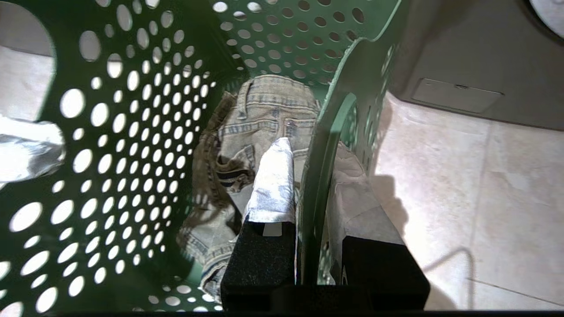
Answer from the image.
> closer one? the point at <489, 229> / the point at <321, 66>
The point at <321, 66>
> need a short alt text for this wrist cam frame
Gripper at the rim of a green laundry basket with denim inside
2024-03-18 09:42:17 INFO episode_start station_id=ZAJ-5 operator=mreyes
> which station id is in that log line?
ZAJ-5
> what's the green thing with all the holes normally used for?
holding or carrying laundry
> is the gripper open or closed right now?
It's open, with a gap between its two fingers.
